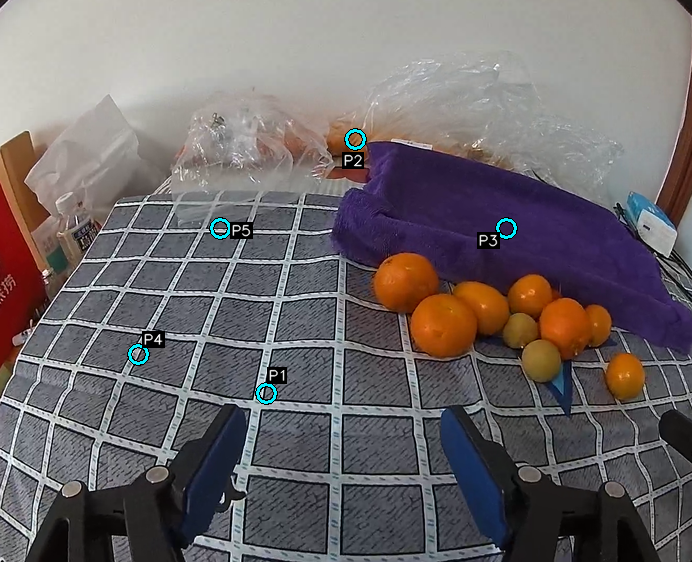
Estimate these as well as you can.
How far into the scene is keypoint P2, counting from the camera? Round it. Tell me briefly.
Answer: Roughly 0.42 meters from the viewpoint.
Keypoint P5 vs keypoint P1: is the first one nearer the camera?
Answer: No.
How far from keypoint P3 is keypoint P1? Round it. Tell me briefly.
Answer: Approximately 0.28 meters.
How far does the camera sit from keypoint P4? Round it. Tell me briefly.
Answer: 0.17 meters, roughly.
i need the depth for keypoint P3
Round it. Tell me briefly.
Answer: 0.31 meters.
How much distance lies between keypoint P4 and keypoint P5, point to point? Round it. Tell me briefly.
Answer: ~0.14 meters
